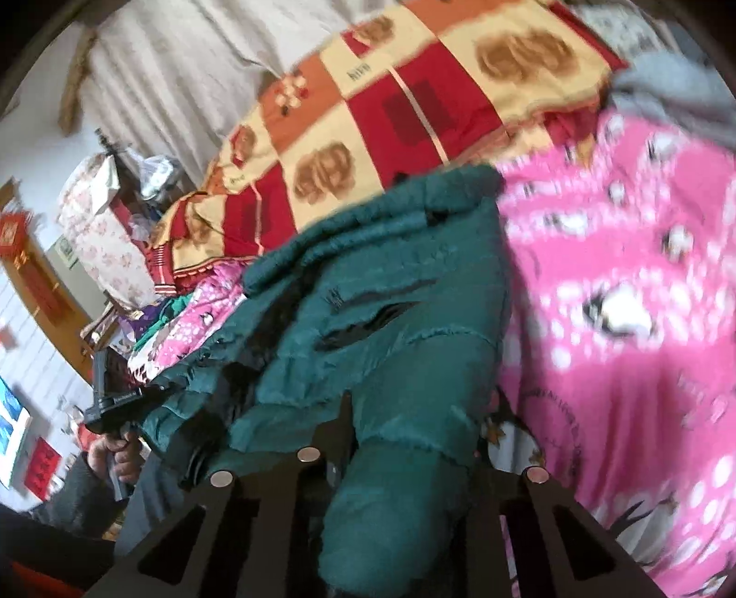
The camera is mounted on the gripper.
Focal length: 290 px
Q: am i right that point (548, 251) is further from camera than point (244, 95)
A: no
Q: What's the depth of point (128, 308) in this frame? Answer in inches.
A: 51.9 in
Q: Would you say point (399, 245) or point (199, 124) is farther from the camera?
A: point (199, 124)
